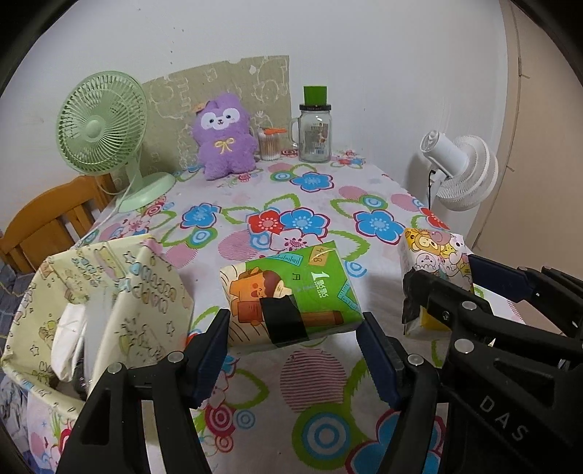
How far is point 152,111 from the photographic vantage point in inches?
16.29

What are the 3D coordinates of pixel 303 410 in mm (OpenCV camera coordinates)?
(8, 121, 145)

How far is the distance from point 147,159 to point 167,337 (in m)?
0.576

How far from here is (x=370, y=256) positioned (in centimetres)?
26.4

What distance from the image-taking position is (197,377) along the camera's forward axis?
0.065 metres

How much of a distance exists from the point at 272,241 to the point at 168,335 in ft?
0.580

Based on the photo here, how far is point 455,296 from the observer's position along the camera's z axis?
82 millimetres

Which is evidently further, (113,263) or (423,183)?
(423,183)

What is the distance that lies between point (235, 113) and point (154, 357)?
1.664ft

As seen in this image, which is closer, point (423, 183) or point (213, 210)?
point (213, 210)

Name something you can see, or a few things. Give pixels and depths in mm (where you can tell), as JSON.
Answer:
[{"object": "purple plush toy", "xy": [224, 136], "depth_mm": 423}, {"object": "green desk fan", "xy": [105, 134]}, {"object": "fabric storage bin", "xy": [109, 299], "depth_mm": 173}, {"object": "green tissue pack", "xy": [292, 295], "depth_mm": 113}, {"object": "glass jar", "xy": [315, 131]}]

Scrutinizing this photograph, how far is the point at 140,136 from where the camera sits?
31.5cm

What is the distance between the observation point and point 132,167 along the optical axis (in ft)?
1.290

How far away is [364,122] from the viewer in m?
0.585

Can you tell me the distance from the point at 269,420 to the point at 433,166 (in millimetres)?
792

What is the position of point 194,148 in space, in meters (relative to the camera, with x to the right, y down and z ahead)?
(-0.275, -0.294, 0.525)

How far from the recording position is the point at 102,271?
0.165m

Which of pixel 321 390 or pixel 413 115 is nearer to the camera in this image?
pixel 321 390
